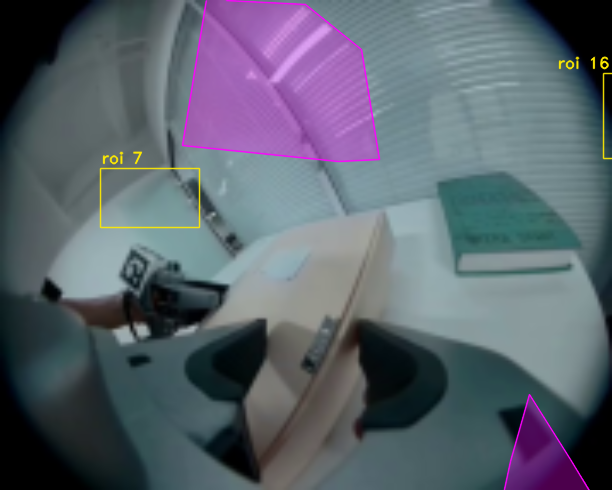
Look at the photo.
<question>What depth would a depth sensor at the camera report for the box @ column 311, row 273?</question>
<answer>around 13.9 cm</answer>
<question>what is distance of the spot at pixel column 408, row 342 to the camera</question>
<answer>around 6.2 cm</answer>
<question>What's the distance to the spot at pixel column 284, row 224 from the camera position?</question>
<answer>around 75.3 cm</answer>
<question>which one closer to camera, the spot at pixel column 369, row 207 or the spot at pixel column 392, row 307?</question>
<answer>the spot at pixel column 392, row 307</answer>
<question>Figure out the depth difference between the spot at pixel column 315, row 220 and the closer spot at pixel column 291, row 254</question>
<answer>around 42.7 cm</answer>
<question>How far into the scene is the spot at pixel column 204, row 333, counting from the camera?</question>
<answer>around 6.8 cm</answer>
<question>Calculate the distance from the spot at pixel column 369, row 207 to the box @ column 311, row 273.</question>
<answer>around 36.8 cm</answer>
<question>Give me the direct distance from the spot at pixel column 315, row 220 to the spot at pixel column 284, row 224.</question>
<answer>around 21.2 cm</answer>
